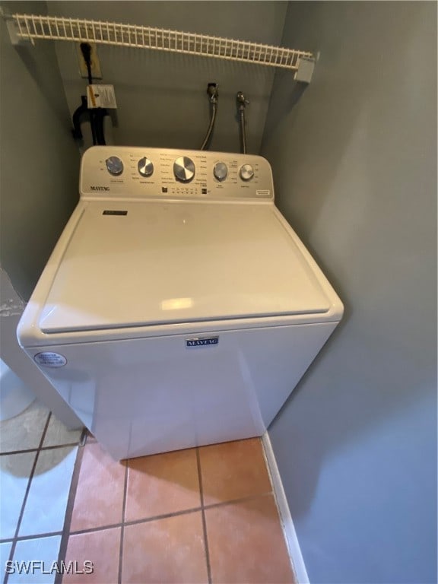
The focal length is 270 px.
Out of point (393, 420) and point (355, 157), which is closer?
point (393, 420)

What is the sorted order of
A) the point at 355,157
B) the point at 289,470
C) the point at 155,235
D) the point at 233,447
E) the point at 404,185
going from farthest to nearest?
the point at 233,447
the point at 289,470
the point at 155,235
the point at 355,157
the point at 404,185

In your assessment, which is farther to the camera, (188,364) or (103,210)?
(103,210)

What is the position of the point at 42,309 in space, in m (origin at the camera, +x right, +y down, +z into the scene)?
(-0.37, 0.04, 0.56)

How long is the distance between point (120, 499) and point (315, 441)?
0.86 m

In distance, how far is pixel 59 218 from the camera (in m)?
1.09

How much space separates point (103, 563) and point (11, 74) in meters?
1.64

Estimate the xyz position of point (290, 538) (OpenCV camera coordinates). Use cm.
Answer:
(28, 97, 105)

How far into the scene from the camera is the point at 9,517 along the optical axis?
104cm

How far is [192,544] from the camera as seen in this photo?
1.04 m

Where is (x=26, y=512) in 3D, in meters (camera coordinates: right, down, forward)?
(-0.76, 0.88, 1.06)

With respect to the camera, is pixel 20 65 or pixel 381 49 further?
pixel 20 65

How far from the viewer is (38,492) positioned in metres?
1.10

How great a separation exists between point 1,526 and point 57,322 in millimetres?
1101

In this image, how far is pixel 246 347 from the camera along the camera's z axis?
649mm

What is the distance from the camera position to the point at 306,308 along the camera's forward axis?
0.63 metres

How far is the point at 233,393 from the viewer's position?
0.85 meters

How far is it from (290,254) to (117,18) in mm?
1033

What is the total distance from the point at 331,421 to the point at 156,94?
4.59 feet

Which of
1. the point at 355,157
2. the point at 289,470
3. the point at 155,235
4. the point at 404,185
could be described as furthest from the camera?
the point at 289,470

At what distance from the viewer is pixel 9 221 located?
743 millimetres

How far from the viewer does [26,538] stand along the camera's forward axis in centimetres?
101

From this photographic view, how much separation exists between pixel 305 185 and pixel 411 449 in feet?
2.66
